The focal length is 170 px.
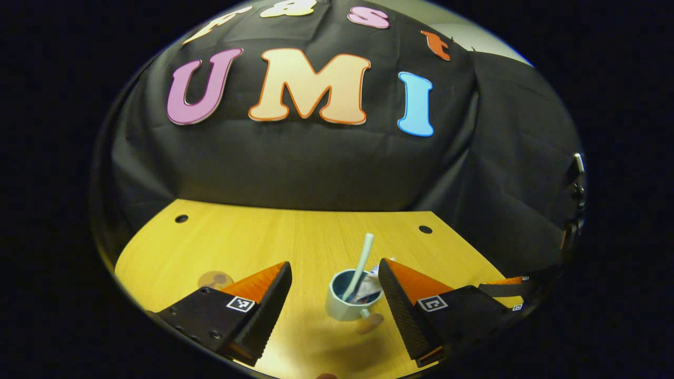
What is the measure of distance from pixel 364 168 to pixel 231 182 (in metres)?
0.463

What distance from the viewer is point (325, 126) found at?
0.479 metres

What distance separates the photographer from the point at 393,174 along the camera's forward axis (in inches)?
24.08

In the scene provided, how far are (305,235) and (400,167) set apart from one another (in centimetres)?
43.7

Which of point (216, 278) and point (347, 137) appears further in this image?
point (347, 137)

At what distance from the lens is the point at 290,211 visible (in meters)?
0.560

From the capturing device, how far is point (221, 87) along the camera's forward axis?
330 millimetres

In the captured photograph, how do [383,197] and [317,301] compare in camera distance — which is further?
[383,197]

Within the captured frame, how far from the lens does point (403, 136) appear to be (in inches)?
21.57

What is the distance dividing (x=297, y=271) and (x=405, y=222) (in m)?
0.439

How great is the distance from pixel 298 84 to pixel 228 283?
60.4 cm

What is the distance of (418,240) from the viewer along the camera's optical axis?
0.480m

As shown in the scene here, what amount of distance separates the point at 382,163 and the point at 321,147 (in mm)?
228

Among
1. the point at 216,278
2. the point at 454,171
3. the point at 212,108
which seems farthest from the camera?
the point at 454,171

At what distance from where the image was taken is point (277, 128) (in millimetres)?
449

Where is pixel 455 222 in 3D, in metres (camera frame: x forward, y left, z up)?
(0.701, -0.618, -0.183)

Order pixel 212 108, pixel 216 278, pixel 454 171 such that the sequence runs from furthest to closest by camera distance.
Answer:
pixel 454 171 → pixel 212 108 → pixel 216 278

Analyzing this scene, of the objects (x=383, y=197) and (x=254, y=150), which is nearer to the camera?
(x=254, y=150)

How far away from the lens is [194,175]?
43.7 centimetres

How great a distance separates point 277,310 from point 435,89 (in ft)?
2.726

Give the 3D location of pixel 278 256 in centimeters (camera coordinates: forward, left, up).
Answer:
(35.2, 13.5, -17.2)

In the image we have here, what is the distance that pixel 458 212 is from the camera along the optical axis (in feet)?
2.264

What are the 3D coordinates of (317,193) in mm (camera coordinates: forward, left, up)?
(579, 66, -8)
